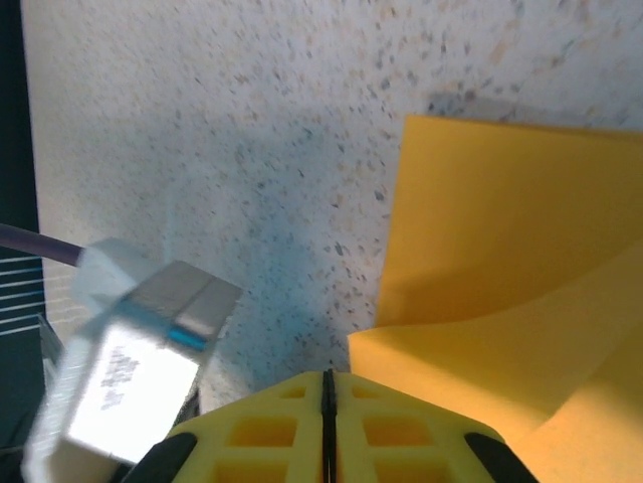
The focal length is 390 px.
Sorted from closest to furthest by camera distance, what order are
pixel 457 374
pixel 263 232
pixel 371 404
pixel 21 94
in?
pixel 371 404 → pixel 457 374 → pixel 263 232 → pixel 21 94

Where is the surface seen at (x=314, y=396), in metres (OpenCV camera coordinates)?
(-0.002, 0.029, 0.075)

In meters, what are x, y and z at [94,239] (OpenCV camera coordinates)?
(-0.209, -0.005, 0.359)

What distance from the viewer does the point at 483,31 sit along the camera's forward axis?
10.1 centimetres

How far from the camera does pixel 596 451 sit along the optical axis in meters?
0.09

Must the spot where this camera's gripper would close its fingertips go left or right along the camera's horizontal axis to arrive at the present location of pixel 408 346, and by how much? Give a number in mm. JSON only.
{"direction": "right", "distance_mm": 26}

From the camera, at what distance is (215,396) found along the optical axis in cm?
22.7

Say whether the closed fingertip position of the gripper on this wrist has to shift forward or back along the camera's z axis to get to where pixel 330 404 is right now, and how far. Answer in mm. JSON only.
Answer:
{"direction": "back", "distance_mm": 21}

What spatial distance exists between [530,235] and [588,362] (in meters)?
0.03

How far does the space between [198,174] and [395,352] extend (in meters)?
0.14

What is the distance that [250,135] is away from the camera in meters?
0.18

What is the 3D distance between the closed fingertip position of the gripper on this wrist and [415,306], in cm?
4.5

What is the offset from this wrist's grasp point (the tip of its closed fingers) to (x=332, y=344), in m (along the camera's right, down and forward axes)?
(0.002, 0.004, 0.062)

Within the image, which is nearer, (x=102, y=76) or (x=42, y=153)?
(x=102, y=76)

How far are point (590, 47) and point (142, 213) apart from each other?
26.3cm

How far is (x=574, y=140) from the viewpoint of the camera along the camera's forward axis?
89 mm

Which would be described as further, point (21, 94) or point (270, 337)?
point (21, 94)

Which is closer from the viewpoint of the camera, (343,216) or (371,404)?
(371,404)

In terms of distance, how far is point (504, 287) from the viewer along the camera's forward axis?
105 mm

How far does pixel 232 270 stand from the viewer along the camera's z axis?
0.20 meters

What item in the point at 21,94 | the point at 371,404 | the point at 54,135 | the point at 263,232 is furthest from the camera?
the point at 21,94

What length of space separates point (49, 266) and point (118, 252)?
0.48 metres

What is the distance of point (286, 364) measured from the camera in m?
0.18

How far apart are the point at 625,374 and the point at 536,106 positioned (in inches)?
2.58

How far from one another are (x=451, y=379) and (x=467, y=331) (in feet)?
0.05

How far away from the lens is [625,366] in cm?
8.7

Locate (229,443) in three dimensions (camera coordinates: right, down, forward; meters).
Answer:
(-0.015, 0.031, 0.062)
